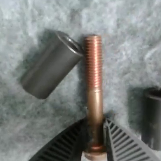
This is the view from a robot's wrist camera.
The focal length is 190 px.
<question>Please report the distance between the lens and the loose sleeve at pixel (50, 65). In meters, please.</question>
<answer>0.09</answer>
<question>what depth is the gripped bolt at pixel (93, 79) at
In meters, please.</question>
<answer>0.10</answer>
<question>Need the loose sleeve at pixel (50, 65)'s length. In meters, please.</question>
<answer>0.04</answer>
